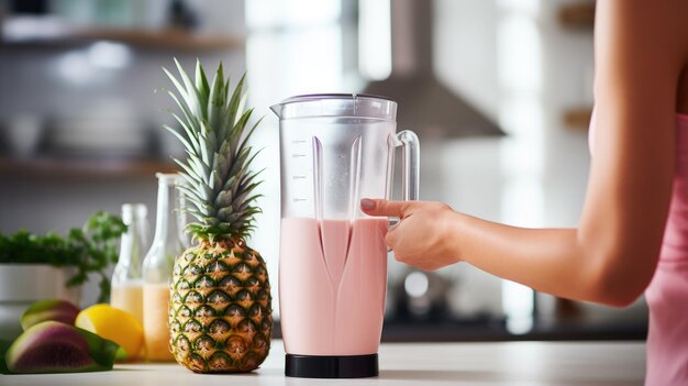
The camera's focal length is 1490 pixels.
distance the pineapple seen at (219, 234) to the blender lid seen at (336, 106) - 18 centimetres
estimated depth of the pineapple - 152 centimetres
the lemon z-depth - 164 centimetres
the purple fruit seen at (58, 350)–the bottle with yellow liquid seen at (161, 267) distance - 19 centimetres
sensor-to-blender pitcher distance - 148 centimetres
shallower of pixel (612, 298) and the bottle with yellow liquid seen at (161, 267) - pixel (612, 298)
real distance the lemon seen at (113, 327) to pixel (622, 24) - 67 centimetres
